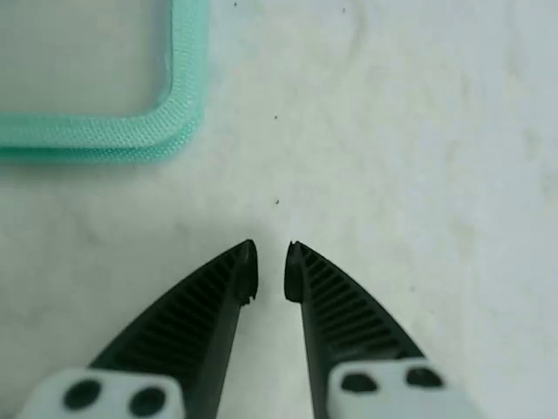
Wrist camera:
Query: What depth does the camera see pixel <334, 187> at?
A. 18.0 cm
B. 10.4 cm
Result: A.
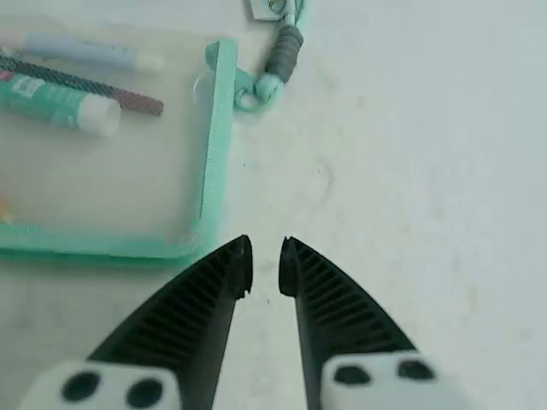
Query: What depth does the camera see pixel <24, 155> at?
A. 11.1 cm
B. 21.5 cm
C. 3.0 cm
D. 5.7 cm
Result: B.
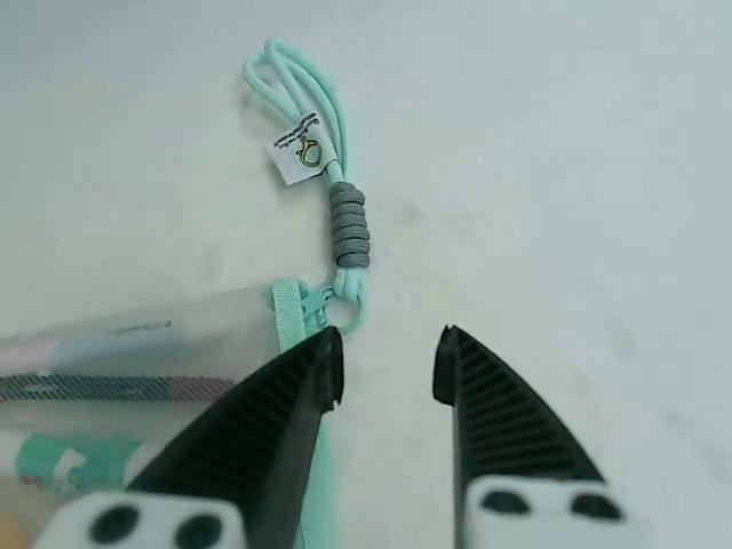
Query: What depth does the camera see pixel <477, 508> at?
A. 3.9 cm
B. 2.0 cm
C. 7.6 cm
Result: C.
